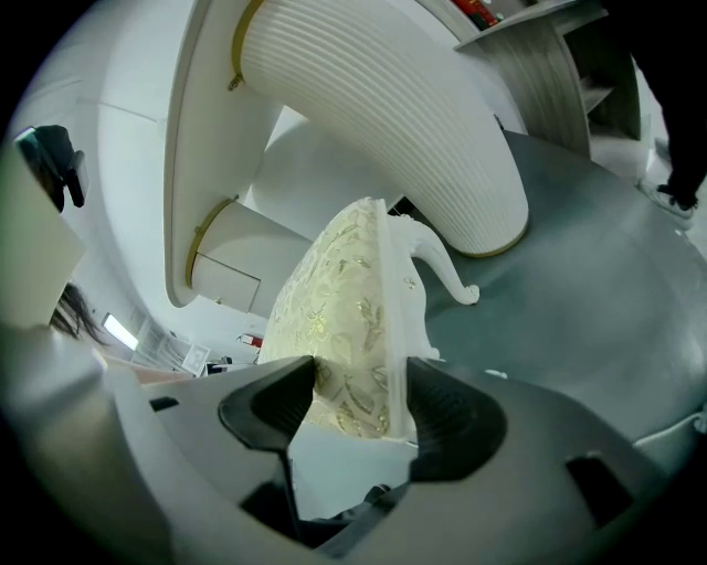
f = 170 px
Could you check if point 210,202 is closer to the camera than 200 mm?
=> Nope
Quick one: point 257,321 or point 210,289, which is farther out from the camera? Answer in a sentence.
=> That's point 257,321.
Given 1000 mm, is point 246,278 nearer the camera than that?
=> Yep
Depth to point 307,158, please. Tell me briefly.
=> Depth: 579 mm.
What's the camera depth reading for point 236,315? Tell me briefly.
=> 1562 mm or so.
Depth estimate for point 243,288, please. Answer in a sentence.
=> It's 467 mm away.
